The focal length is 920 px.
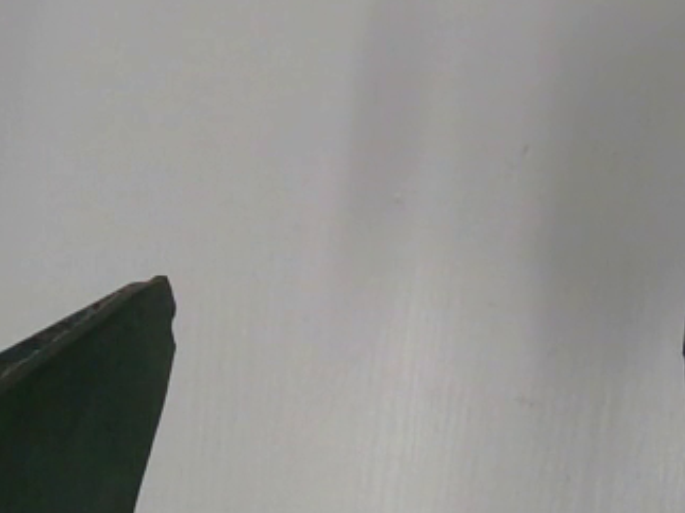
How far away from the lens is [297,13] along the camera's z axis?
30.9cm

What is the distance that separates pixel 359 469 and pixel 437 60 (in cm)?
13.3

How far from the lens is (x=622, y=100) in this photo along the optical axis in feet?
0.817

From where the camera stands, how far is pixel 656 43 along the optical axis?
9.58 inches

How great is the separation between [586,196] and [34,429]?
18.5 centimetres

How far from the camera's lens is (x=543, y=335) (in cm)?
26.5

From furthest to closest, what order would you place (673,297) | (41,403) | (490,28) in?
(490,28) → (673,297) → (41,403)

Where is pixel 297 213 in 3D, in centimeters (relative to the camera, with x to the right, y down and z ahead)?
(-1.4, -1.5, 31.2)

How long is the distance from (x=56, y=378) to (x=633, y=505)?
189mm

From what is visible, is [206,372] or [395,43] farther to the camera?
[206,372]

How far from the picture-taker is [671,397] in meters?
0.245

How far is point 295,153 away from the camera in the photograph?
0.311 meters

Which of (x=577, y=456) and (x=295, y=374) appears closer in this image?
(x=577, y=456)

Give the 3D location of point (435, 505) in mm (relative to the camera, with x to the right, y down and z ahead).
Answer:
(30, 77, 286)

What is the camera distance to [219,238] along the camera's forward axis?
0.331 metres

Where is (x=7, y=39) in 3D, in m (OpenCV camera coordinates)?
(-0.137, -0.090, 0.390)

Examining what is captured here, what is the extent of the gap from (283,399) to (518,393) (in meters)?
0.086

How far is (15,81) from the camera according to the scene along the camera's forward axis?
1.271ft

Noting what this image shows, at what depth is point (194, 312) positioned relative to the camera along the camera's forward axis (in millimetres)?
338

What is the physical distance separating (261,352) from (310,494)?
50 millimetres

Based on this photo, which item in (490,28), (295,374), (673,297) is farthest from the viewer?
(295,374)

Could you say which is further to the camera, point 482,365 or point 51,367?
point 482,365

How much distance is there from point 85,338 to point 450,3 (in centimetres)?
19.1
